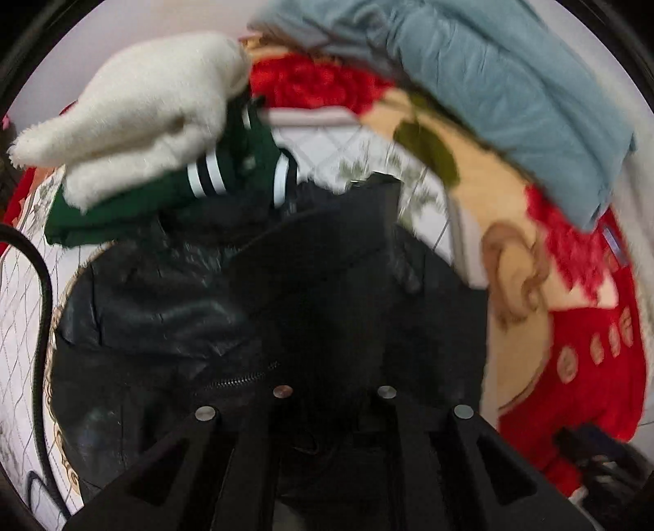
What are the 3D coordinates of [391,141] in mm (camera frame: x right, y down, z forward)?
(86, -192, 317)

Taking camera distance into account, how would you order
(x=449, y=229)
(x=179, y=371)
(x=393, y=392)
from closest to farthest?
1. (x=393, y=392)
2. (x=179, y=371)
3. (x=449, y=229)

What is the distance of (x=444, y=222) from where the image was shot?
0.255 metres

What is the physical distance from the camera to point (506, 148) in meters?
0.335

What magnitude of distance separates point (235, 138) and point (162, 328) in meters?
0.194

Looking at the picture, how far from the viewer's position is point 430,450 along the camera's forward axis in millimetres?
55

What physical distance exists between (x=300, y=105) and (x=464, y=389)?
45.3 centimetres

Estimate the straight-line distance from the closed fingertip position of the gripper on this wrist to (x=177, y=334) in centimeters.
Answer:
14.6

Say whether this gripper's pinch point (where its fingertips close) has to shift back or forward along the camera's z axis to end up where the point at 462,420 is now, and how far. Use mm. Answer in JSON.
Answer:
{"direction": "back", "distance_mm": 65}

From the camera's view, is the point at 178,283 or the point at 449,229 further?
the point at 449,229

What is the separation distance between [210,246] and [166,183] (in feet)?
0.281

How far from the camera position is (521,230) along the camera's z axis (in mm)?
275

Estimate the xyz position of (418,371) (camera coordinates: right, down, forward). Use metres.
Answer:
(0.072, 0.082, 0.189)

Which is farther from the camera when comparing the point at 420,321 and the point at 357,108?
the point at 357,108

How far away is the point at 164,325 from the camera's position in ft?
0.594

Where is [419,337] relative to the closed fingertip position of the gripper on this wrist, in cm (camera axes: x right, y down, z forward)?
(7.6, 2.1, 7.4)

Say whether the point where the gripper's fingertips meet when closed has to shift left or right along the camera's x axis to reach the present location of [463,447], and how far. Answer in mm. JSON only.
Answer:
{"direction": "right", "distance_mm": 40}

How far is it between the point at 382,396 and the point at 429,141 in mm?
379

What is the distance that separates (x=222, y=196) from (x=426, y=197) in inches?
8.84

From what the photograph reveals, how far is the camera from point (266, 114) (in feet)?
1.055

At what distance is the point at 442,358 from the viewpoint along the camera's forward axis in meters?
0.196

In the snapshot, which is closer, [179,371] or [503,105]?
[179,371]

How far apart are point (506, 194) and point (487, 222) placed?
0.100m

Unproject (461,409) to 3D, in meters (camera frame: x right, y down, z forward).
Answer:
(0.047, 0.049, 0.071)

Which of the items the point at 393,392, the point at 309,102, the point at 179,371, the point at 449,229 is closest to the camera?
the point at 393,392

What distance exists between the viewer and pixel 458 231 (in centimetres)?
25.2

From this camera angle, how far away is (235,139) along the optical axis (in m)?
0.208
